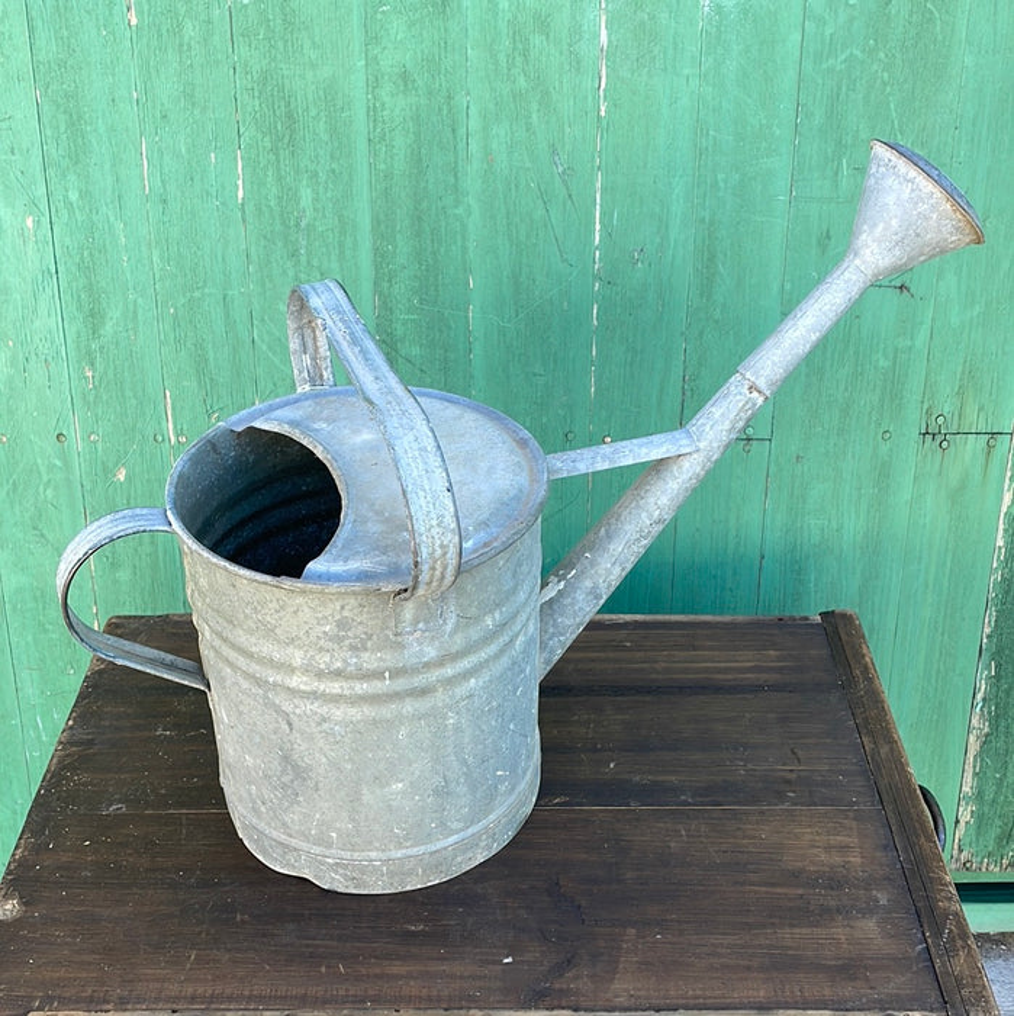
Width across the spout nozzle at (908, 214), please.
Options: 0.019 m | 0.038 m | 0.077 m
0.077 m
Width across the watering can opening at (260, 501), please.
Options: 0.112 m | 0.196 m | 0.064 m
0.112 m
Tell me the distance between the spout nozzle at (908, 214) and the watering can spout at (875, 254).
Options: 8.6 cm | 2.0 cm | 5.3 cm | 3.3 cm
3.3 cm
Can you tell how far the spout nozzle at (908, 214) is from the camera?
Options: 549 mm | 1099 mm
1099 mm
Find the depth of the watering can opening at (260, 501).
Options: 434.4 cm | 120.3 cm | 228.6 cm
120.3 cm
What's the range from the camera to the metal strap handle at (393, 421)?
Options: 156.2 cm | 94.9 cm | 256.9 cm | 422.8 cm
94.9 cm
